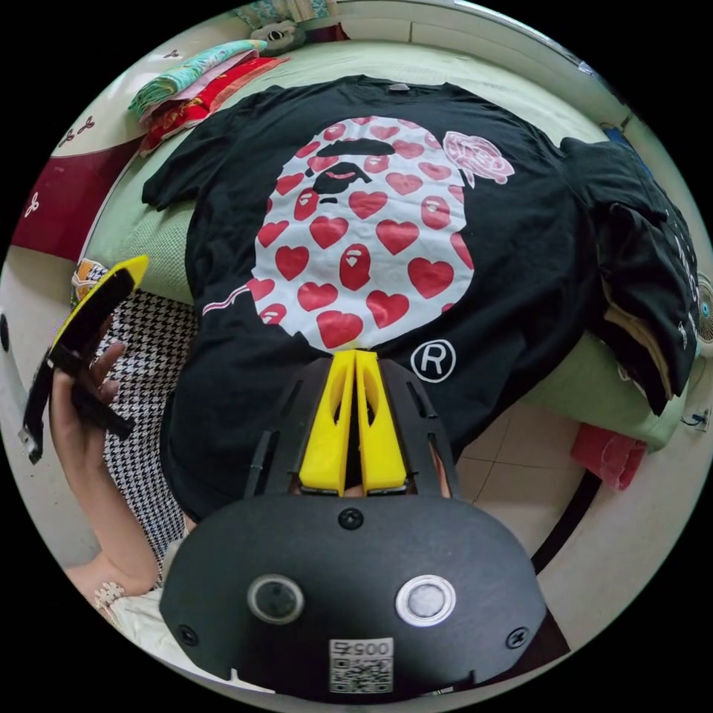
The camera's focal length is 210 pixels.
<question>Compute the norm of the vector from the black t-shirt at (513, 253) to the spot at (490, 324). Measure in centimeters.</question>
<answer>8.7 centimeters</answer>
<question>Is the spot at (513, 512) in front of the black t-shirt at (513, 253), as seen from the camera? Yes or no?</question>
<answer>no</answer>
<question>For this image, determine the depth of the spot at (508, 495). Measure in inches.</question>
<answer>Depth: 24.3 inches.</answer>
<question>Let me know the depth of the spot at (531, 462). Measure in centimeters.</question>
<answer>61.3 centimeters from the camera.</answer>
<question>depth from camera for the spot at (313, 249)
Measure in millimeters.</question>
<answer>Looks like 193 millimeters.</answer>
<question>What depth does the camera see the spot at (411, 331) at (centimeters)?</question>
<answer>About 17.4 centimeters.</answer>
